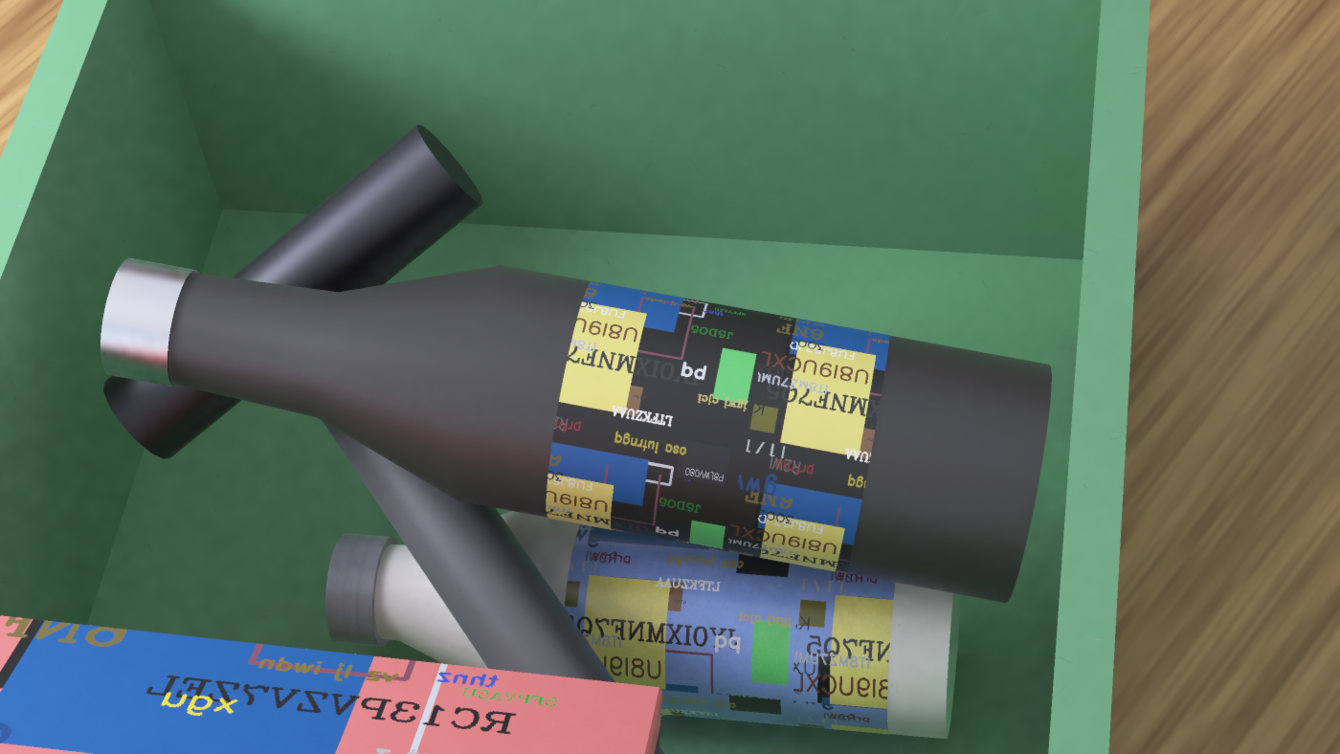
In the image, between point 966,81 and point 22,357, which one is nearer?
point 22,357

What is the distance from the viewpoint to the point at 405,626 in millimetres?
685

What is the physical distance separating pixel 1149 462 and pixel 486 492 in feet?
0.71

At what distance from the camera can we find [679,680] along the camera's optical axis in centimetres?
66.4

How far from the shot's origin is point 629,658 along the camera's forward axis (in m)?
0.66

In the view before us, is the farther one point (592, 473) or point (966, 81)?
point (966, 81)

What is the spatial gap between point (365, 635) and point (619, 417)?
0.12 meters

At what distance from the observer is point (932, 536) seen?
60.9cm

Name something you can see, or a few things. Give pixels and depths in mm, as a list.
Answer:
- bottle (631,410): 609 mm

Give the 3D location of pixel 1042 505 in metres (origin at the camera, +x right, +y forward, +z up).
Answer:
(0.106, 0.729, -0.037)

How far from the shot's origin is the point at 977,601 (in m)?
0.71

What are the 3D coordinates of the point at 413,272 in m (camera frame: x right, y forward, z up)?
(-0.080, 0.801, 0.033)

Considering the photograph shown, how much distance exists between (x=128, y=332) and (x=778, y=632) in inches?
7.09

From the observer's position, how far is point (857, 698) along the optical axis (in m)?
0.66

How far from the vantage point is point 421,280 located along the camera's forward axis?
0.64 m

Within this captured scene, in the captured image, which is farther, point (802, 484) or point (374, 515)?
point (374, 515)

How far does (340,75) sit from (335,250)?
0.11m

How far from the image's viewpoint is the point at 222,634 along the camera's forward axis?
2.388 ft
